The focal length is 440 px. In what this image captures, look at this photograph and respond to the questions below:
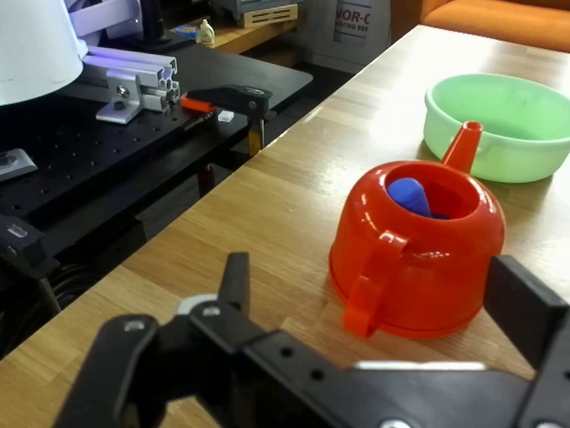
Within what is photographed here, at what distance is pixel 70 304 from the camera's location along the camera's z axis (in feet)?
0.969

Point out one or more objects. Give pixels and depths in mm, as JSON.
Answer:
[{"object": "green bowl", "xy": [508, 160], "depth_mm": 399}]

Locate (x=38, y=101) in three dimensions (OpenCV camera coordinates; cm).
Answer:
(-26.4, -12.1, 47.0)

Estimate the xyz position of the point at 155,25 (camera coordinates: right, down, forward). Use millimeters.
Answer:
(-192, -278, 647)

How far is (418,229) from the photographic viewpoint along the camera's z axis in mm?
240

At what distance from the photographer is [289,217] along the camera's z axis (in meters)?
0.375

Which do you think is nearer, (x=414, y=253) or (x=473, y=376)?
(x=473, y=376)

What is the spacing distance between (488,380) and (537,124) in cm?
48.4

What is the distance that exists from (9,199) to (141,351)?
31.2 cm

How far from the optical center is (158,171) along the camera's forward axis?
1.330 feet

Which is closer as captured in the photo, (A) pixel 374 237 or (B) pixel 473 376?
(B) pixel 473 376

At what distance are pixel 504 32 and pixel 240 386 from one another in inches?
90.38

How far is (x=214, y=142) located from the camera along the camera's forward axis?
1.474 feet

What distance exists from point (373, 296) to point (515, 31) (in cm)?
217.0

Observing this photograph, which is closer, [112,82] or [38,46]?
[38,46]

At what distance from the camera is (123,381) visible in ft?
0.289

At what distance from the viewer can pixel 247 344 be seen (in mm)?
94

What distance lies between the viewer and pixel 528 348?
132mm
